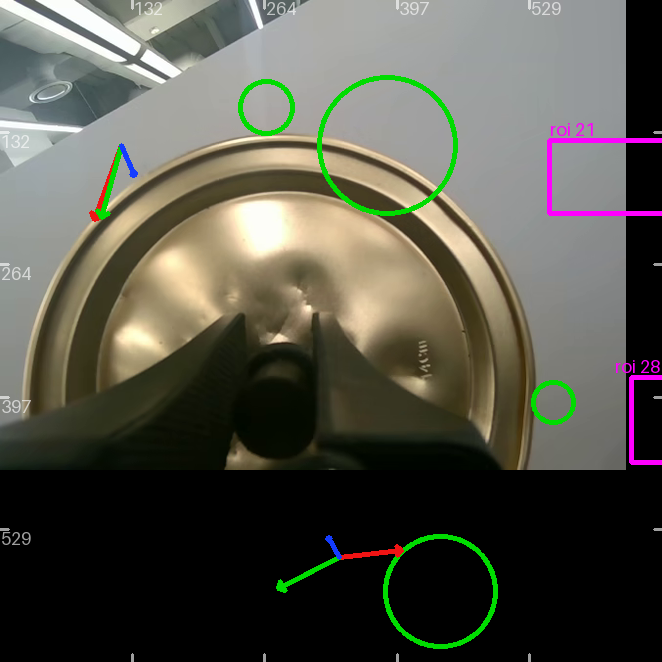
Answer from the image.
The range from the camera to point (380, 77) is 26.0 centimeters.
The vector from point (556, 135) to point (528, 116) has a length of 2.2 centimeters.
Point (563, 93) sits 25.6 centimeters from the camera.
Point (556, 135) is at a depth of 25.3 centimeters.
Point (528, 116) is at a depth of 25.5 centimeters.
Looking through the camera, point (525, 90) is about 25.8 centimeters away.
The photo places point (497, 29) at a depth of 26.4 centimeters.
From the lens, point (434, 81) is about 26.0 centimeters away.
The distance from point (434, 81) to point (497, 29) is 6.0 centimeters.
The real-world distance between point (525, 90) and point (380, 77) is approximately 9.9 centimeters.
